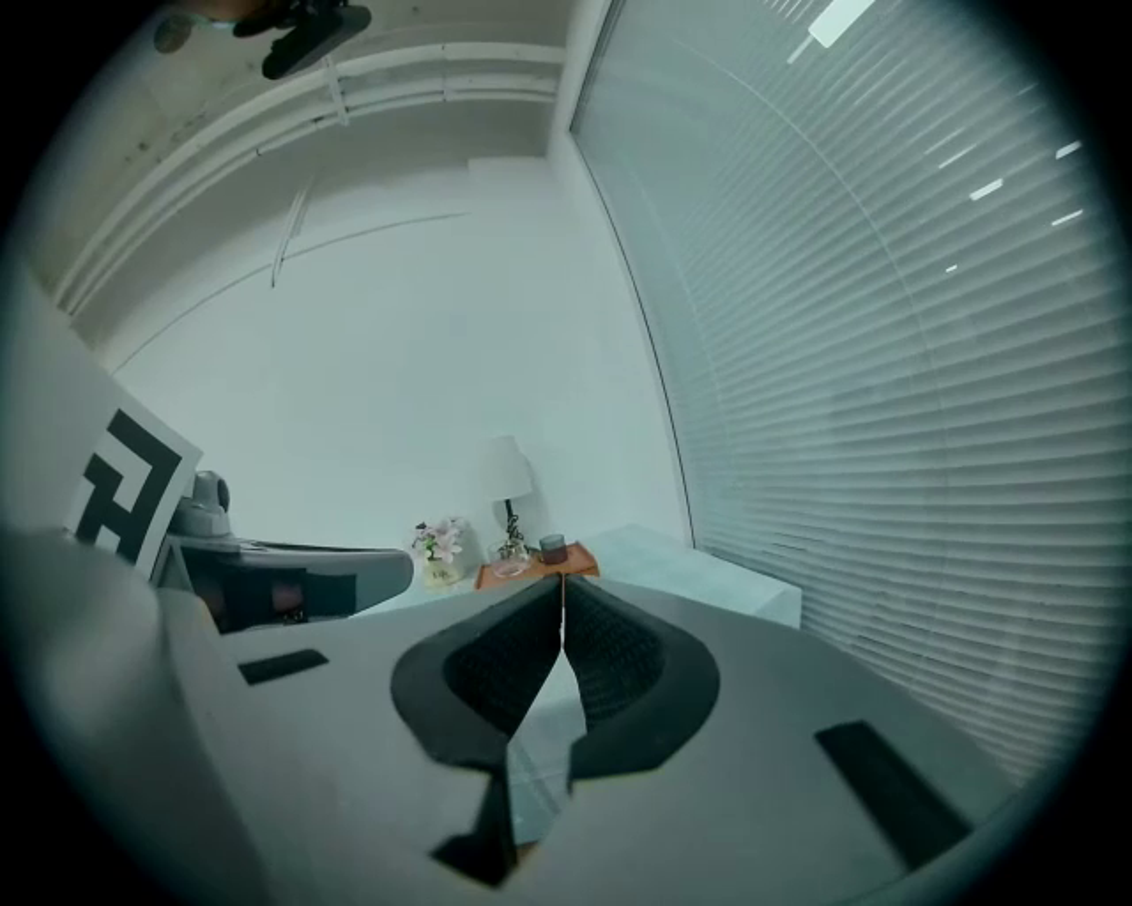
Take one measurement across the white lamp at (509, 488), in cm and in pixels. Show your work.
Physical size ≈ 12.6 cm
Edge pixels: (490, 498), (531, 478)
Size in pixels = √((531 - 490)² + (498 - 478)²) = 46 px
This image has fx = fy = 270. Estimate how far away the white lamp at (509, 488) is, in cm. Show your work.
Depth = focal length · physical size / size in pixels = 270 · 12.6 / 46 = 74.0 cm
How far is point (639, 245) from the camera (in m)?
0.605
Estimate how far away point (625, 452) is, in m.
0.886
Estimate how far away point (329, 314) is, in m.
0.752
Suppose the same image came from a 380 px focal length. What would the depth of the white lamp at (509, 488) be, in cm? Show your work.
Depth = focal length · physical size / size in pixels = 380 · 12.6 / 46 = 104.1 cm
